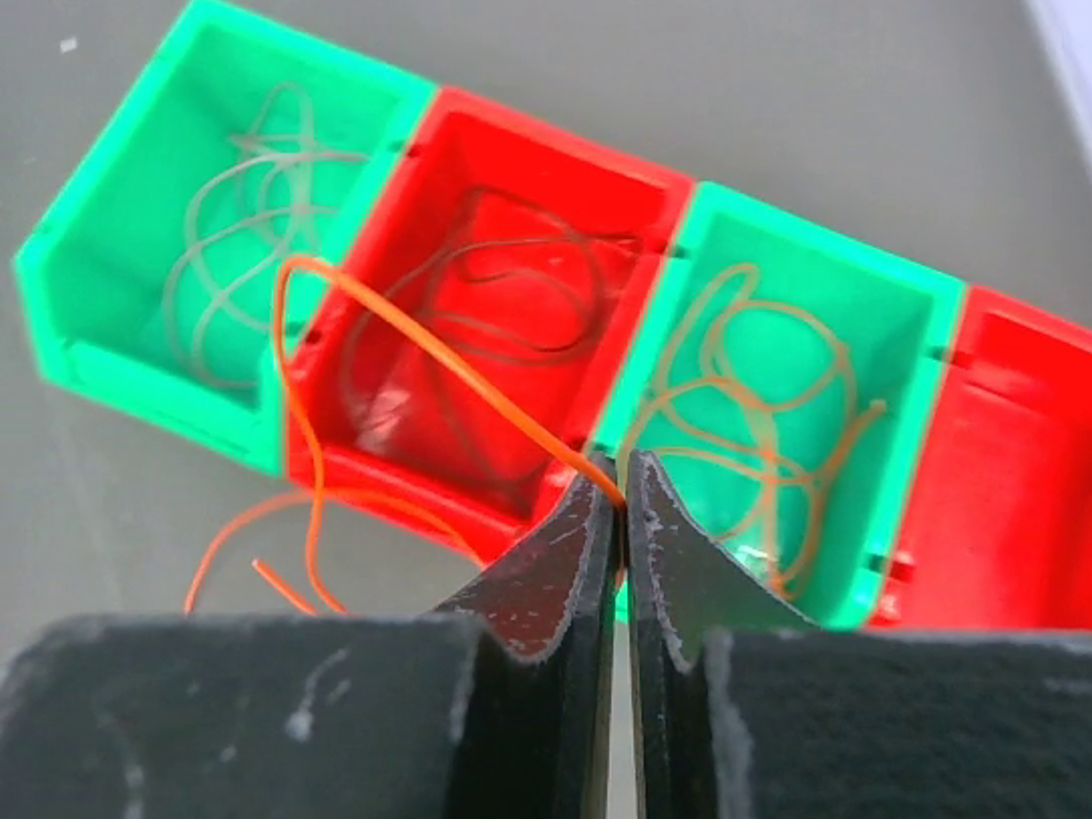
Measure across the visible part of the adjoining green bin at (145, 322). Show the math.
Actual span ≈ 18.4 cm
Edge pixels: (129, 412), (286, 26)
Apparent span = √((286 - 129)² + (412 - 26)²) = 417 px
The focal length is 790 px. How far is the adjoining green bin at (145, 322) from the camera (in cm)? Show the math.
Depth = focal length · actual span / apparent span = 790 · 18.4 / 417 = 34.9 cm
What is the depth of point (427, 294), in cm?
39.2
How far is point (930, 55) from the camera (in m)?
0.46
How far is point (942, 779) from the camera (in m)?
0.03
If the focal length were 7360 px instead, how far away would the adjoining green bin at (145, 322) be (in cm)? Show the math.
Depth = focal length · actual span / apparent span = 7360 · 18.4 / 417 = 324.8 cm
